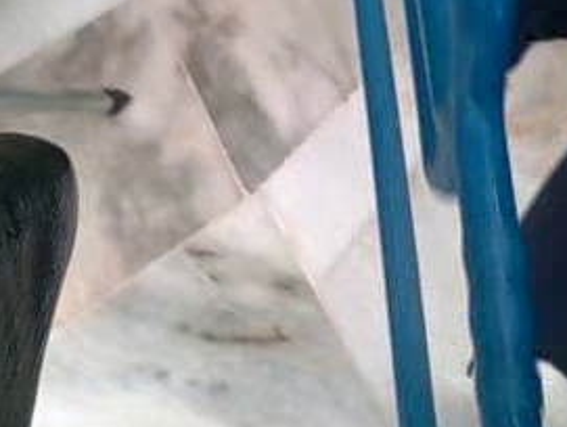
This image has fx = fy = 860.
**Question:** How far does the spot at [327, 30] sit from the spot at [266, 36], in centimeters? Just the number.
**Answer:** 7.1

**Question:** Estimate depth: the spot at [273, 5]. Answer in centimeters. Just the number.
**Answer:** 98.7

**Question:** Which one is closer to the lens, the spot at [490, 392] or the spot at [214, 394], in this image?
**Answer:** spot at [490, 392]

